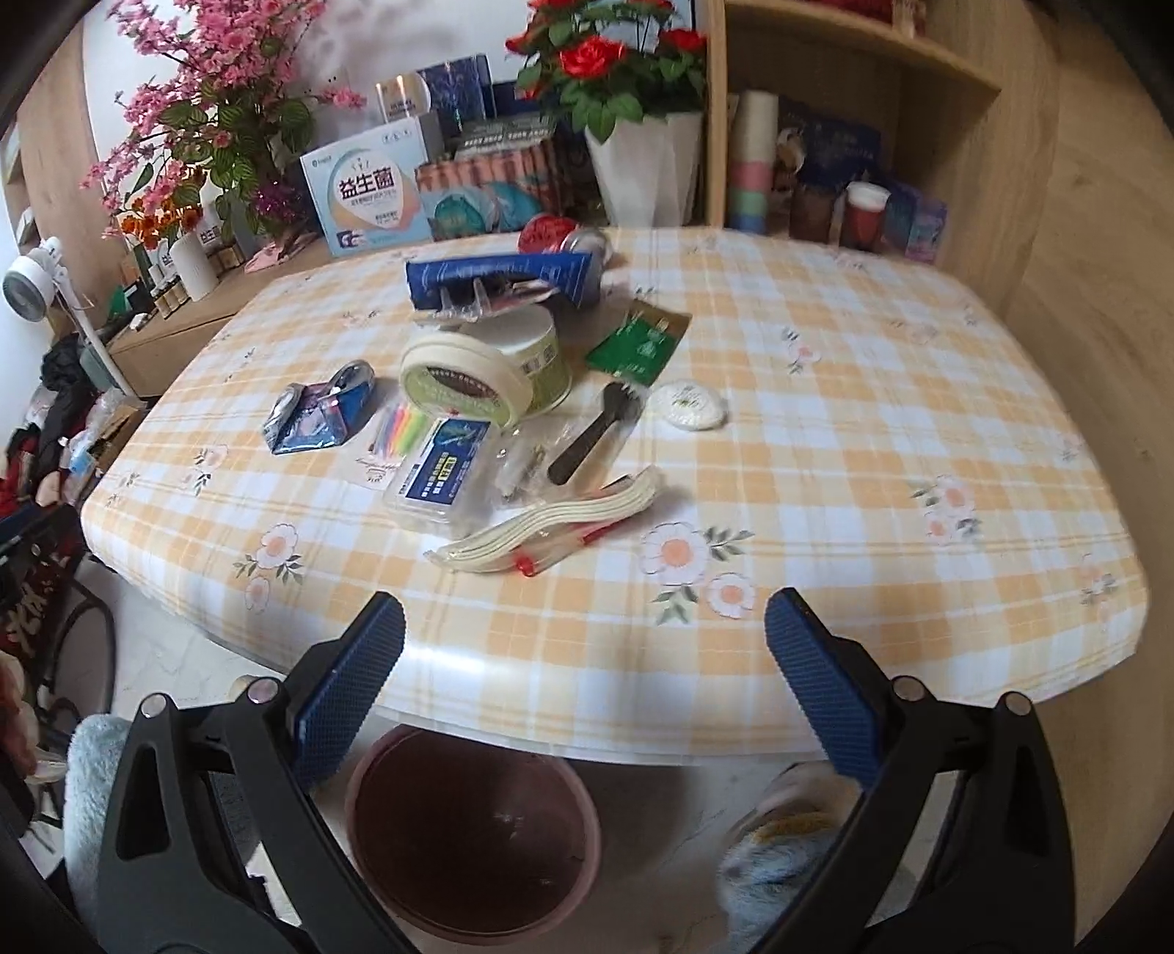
If I'm looking through this camera, how far away is the table at (843, 410)? Answer: Depth: 30.5 centimeters.
If I'm looking through this camera, how far away is the long blue carton at (507, 275)? Answer: Depth: 30.2 centimeters.
If I'm looking through this camera, how far away is the small white round lid at (690, 406)? Answer: Depth: 29.7 centimeters.
If I'm looking through this camera, how far away is the black plastic spoon at (594, 434)? Answer: Depth: 28.2 centimeters.
If I'm looking through this camera, how far away is the green packet at (638, 344)? Answer: Depth: 34.7 centimeters.
If I'm looking through this camera, how far away is the red-tipped wrapper at (551, 525)? Answer: Depth: 24.5 centimeters.
Say the depth of the crushed red can at (547, 233). Answer: 46.5 centimeters or so.
